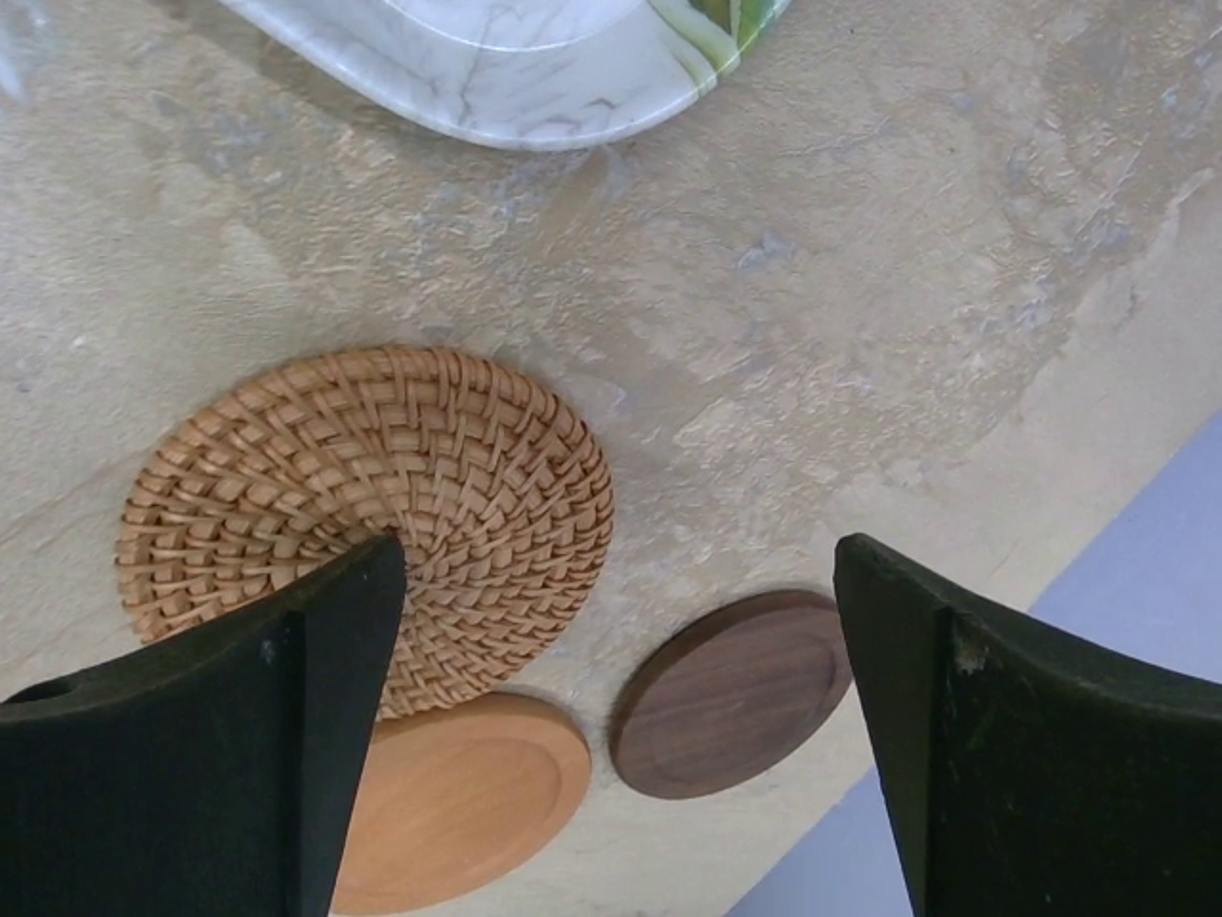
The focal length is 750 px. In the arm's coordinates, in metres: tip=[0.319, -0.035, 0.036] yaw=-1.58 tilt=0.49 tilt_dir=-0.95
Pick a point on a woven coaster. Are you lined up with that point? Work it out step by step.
Woven coaster: at (361, 526)
Going straight down, the gripper lands at: (577, 485)
Gap right in the image ~ -0.046 m
Gap up in the image ~ 0.003 m
Image right, in the arm's axes = (cos(yaw), sin(yaw)) = (cos(-1.58), sin(-1.58)) = (-0.009, -1.000)
Image up, in the arm's axes = (-sin(yaw), cos(yaw)) = (1.000, -0.009)
Move = gap right * image right + gap up * image up = -0.046 * (-0.009, -1.000) + 0.003 * (1.000, -0.009) = (0.003, 0.046) m
Target = tip + move = (0.319, -0.035) + (0.003, 0.046) = (0.322, 0.011) m
Length of the move = sqrt(0.003**2 + 0.046**2) = 0.046 m
Lined up (within 0.02 m)? 0.046 >= 0.02, so no
